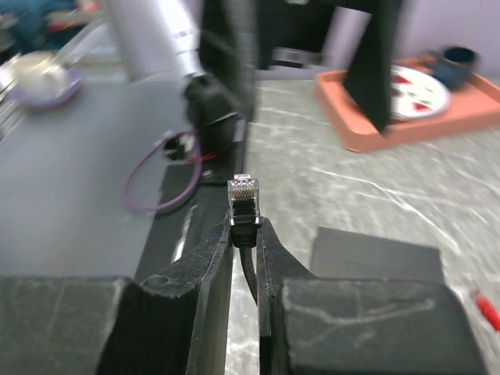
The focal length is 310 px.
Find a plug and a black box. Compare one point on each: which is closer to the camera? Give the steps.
Plug: pixel (243, 192), depth ≈ 12.9 cm
Black box: pixel (375, 255), depth ≈ 39.3 cm
Depths: 12.9 < 39.3
Answer: plug
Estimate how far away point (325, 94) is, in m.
0.64
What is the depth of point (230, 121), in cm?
53.2
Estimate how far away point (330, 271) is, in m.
0.38
